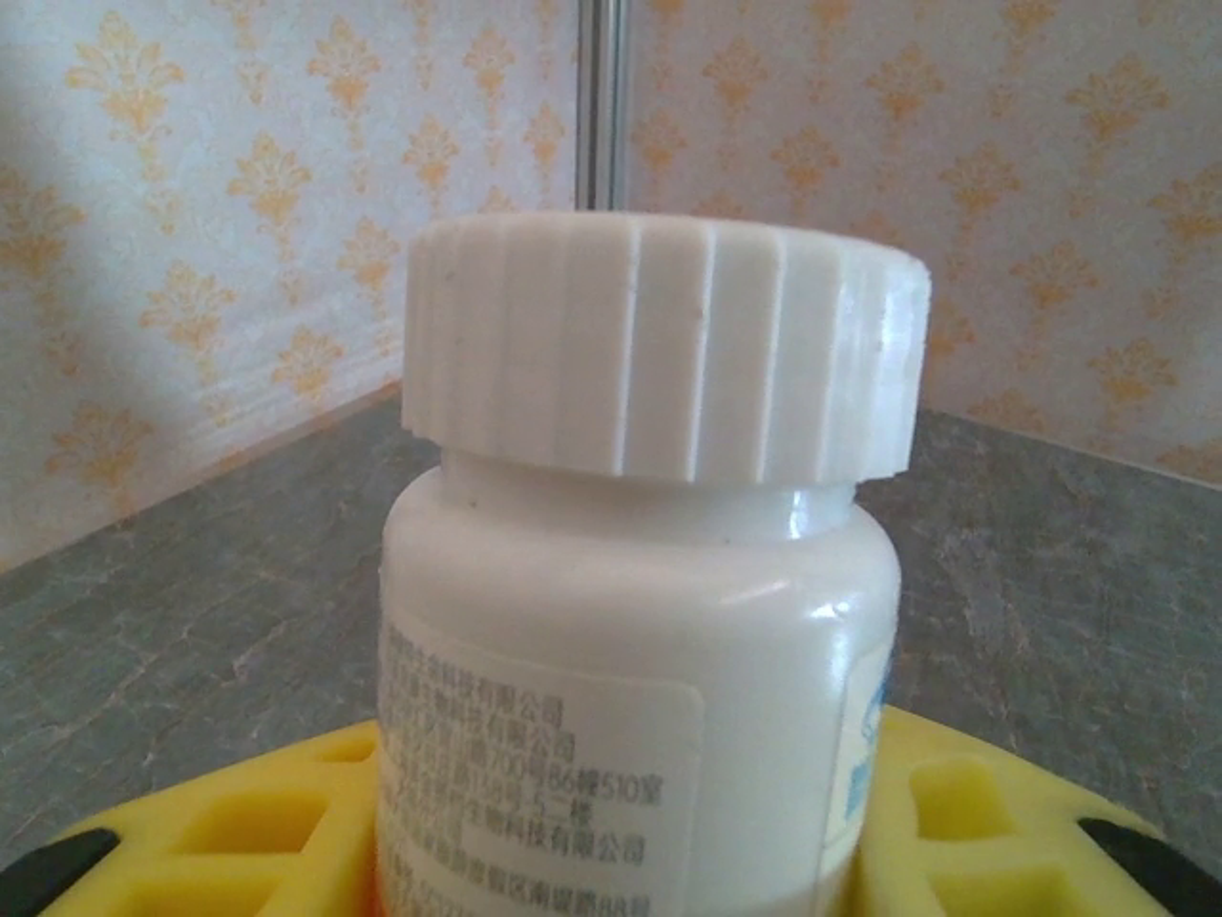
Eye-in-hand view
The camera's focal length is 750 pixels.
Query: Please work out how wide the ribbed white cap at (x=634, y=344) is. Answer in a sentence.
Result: The width of the ribbed white cap at (x=634, y=344) is 0.017 meters.
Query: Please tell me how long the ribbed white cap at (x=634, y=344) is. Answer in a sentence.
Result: The physical length of the ribbed white cap at (x=634, y=344) comes to roughly 0.040 meters.
